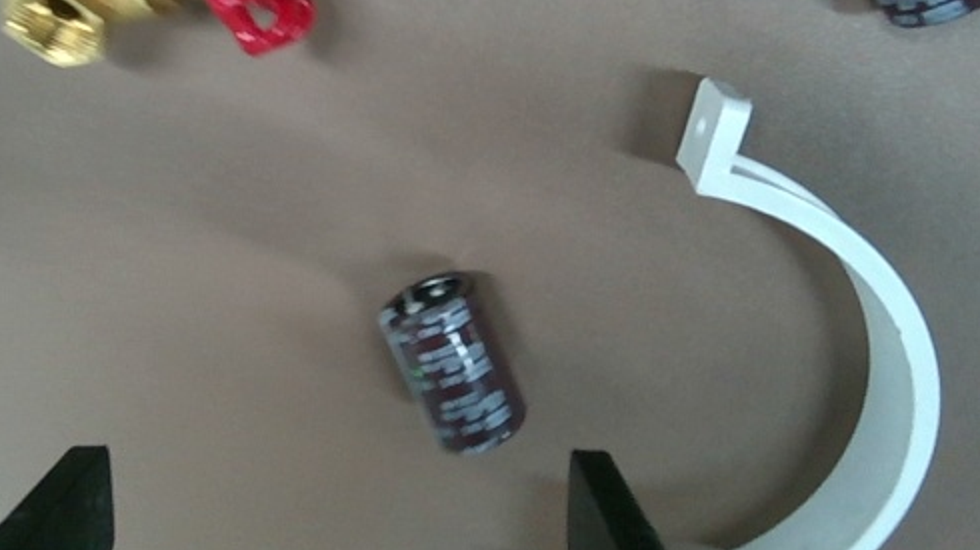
breadth of the smaller capacitor at (455, 363): 3.0 centimeters.
length (the smaller capacitor at (455, 363)): 5.3 centimeters.
the white curved clip at (901, 391) z distance from camera: 21.7 centimeters.
